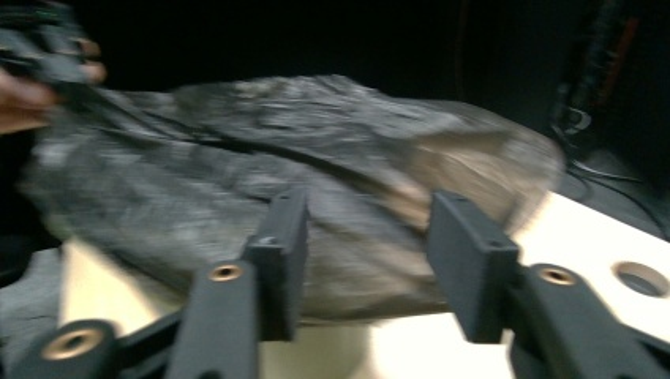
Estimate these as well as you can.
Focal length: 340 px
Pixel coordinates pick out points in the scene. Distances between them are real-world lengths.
The segment joining pixel column 645, row 22 and pixel column 16, row 19 has a length of 2.2 meters.
The picture puts pixel column 485, row 81 at a depth of 1.6 meters.
From where the picture was taken, pixel column 522, row 40 is about 1.5 meters away.
The camera sees pixel column 122, row 316 at a depth of 0.3 meters.
